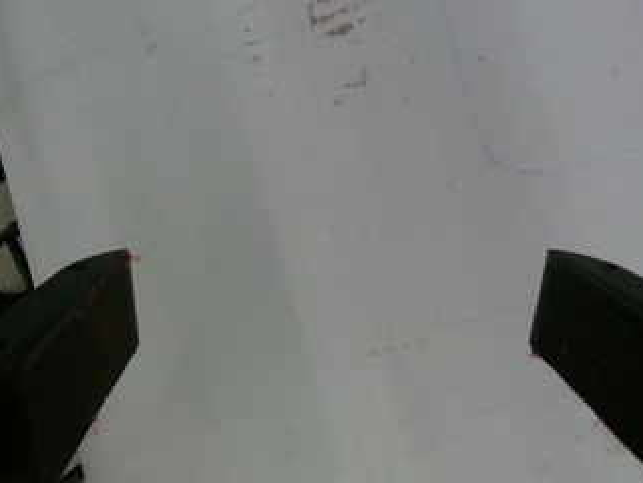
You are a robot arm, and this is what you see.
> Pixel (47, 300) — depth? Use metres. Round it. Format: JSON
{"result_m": 0.07}
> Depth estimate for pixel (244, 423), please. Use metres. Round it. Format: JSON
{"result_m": 0.32}
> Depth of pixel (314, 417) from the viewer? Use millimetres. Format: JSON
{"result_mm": 319}
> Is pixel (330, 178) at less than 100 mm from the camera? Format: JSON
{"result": false}
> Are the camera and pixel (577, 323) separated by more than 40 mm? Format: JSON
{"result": true}
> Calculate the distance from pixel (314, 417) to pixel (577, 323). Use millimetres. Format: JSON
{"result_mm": 262}
